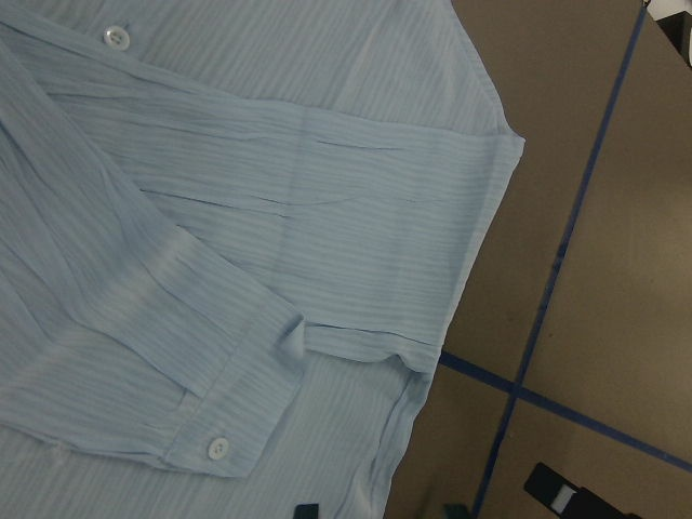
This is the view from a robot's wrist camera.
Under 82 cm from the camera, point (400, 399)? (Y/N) Y.
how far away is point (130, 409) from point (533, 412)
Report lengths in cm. My estimate is 33.4 cm.
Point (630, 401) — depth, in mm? Roughly 523 mm from the viewpoint.
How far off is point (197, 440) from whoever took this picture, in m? I'd say 0.279 m.
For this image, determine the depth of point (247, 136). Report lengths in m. About 0.292 m.
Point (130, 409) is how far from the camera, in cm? Its depth is about 26.1 cm.
